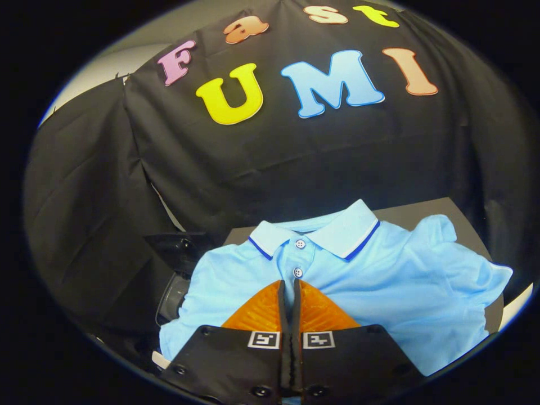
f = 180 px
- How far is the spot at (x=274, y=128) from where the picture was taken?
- Around 728 millimetres
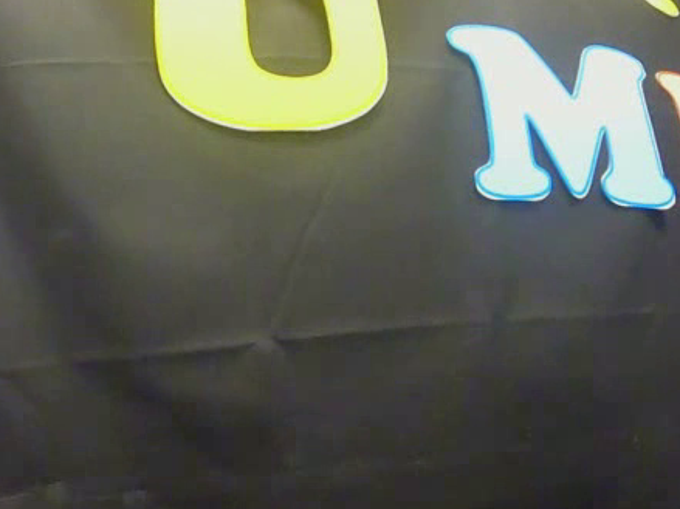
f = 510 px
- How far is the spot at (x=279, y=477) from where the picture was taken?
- Around 545 millimetres
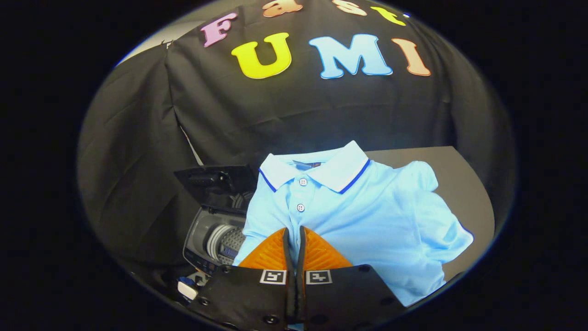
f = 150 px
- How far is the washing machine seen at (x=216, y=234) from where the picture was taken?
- Around 421 millimetres
